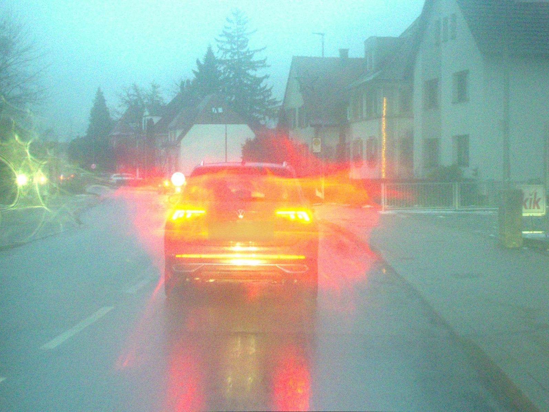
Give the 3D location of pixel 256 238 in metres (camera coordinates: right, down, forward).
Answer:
(-0.19, 0.35, 12.86)

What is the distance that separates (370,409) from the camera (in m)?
7.63

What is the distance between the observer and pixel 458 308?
1271cm

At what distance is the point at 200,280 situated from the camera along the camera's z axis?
42.0 ft

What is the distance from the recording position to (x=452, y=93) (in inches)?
2127

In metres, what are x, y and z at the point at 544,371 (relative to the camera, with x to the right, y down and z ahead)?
(1.94, 1.18, 8.42)

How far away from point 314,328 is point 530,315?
228 cm

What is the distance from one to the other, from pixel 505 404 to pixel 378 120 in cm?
6121

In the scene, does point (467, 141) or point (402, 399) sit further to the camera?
point (467, 141)

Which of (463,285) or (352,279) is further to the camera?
(463,285)

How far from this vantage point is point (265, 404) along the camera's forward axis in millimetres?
12796

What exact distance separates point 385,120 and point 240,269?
2153 inches

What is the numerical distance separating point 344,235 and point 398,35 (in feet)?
185

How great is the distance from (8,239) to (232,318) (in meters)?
14.5

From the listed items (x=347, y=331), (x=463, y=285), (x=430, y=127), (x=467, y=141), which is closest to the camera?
(x=347, y=331)

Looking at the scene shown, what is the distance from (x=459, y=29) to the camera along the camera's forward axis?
5300 cm

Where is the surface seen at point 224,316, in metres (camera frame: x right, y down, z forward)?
(-0.54, 1.19, 12.77)

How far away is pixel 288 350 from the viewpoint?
1287 centimetres

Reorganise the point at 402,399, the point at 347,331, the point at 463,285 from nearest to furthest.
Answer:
the point at 402,399
the point at 347,331
the point at 463,285

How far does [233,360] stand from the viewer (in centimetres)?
1283

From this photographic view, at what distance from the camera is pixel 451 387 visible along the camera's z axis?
8.39 meters

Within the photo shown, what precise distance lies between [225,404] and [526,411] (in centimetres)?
579
